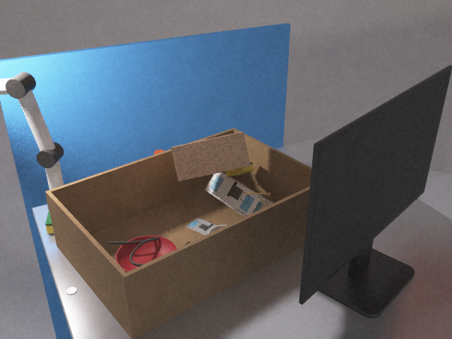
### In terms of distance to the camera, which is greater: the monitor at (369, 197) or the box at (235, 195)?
The box.

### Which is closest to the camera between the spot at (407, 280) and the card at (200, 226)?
The spot at (407, 280).

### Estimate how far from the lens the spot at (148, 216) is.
About 1.42 metres.

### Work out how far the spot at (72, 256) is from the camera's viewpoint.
About 1.21 metres.

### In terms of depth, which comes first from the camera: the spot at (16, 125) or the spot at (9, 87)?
The spot at (9, 87).

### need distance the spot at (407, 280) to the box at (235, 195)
About 0.49 metres.

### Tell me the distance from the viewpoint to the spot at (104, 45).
About 4.06 metres.

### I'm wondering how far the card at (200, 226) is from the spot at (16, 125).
About 0.71 metres.

